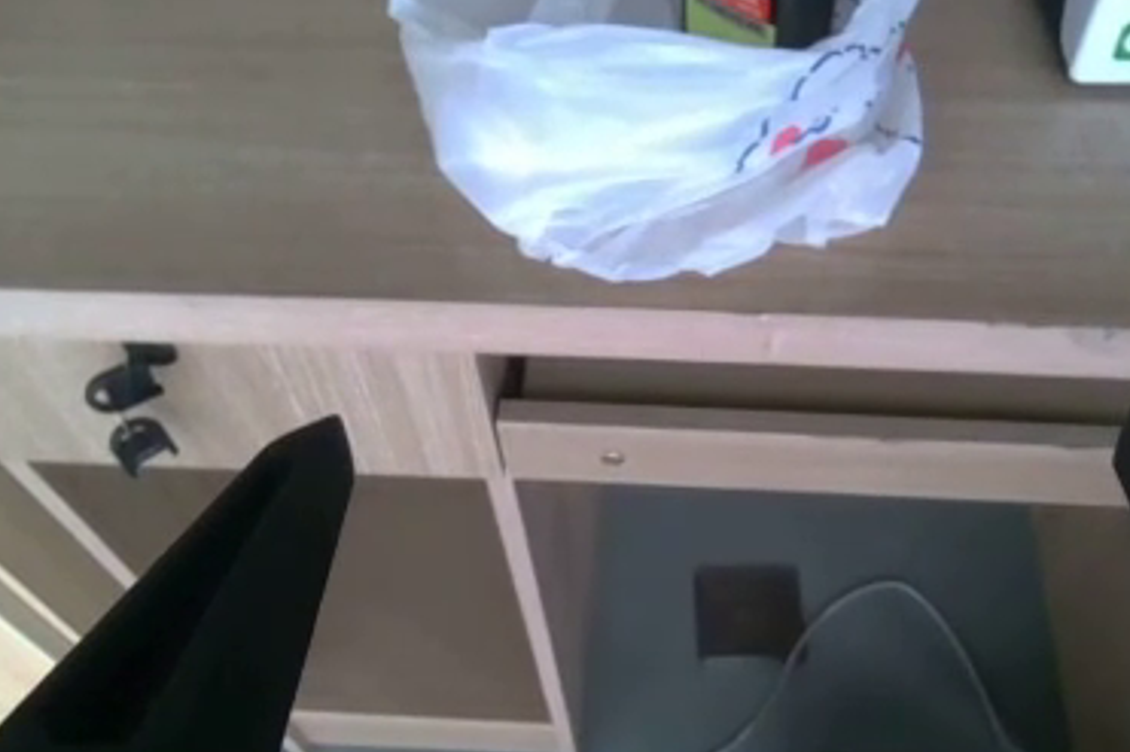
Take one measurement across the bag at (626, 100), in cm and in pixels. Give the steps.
Real size ≈ 19.4 cm
Endpoints: (421, 100), (918, 100)
Apparent size = 918 - 421 = 497 px
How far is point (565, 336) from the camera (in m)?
0.396
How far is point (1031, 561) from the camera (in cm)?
109.3
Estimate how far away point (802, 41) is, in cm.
42.6
